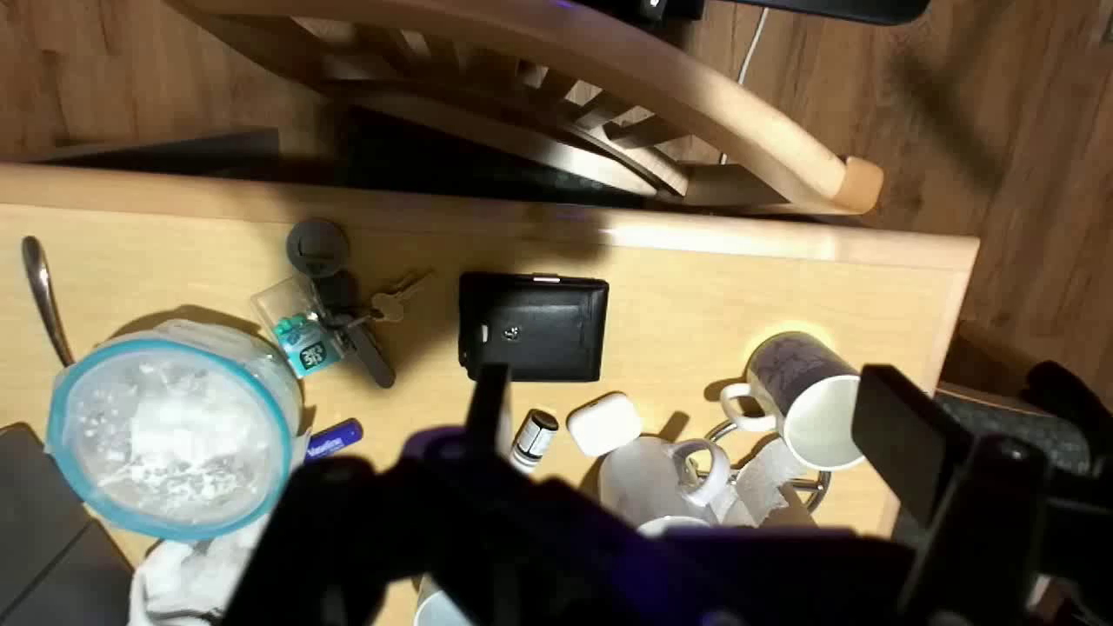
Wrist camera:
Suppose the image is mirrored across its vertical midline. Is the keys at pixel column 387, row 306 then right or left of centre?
right

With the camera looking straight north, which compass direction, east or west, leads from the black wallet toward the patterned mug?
east

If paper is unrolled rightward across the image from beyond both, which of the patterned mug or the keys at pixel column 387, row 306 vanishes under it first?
the keys

